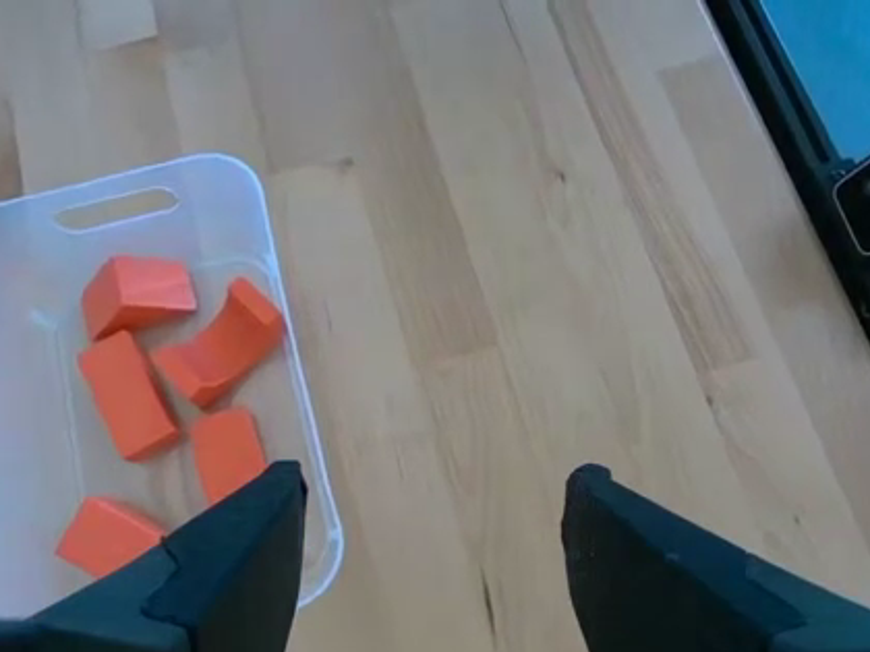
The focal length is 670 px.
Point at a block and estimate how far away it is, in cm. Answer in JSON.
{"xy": [131, 410], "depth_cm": 33.3}
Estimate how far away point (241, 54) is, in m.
0.413
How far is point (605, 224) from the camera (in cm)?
37.5
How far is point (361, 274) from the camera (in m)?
0.369
